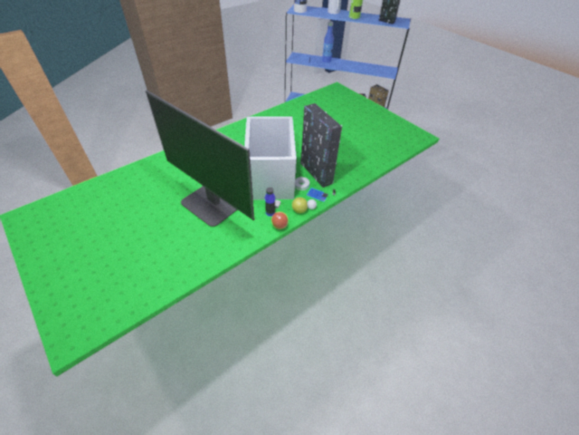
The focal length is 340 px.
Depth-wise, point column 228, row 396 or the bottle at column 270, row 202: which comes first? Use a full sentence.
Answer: In the depth comparison of point column 228, row 396 and the bottle at column 270, row 202, the closer one is the bottle at column 270, row 202.
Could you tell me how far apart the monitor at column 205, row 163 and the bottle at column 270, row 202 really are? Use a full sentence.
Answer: Taking depth into account, the monitor at column 205, row 163 and the bottle at column 270, row 202 are 0.29 m apart.
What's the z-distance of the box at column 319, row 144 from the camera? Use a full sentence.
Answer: The distance between the camera and the box at column 319, row 144 comes out to 1.42 m.
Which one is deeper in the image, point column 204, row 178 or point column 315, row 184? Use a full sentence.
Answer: Between point column 315, row 184 and point column 204, row 178, the more distant from the lens is point column 315, row 184.
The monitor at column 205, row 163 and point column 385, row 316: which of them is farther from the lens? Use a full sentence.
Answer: Out of the monitor at column 205, row 163 and point column 385, row 316, the one further from the camera is point column 385, row 316.
